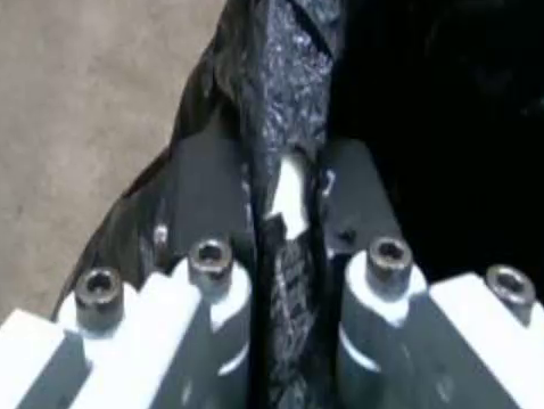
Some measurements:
camera-to-point at (x=508, y=399) distance (meters) = 0.069
the point at (x=145, y=153) to the point at (x=420, y=359) depth separation (meters) = 0.602
range to the point at (x=36, y=277) (meters) = 0.548
camera range to the point at (x=229, y=105) (meters) = 0.125
depth of the point at (x=146, y=82) (meters) = 0.774
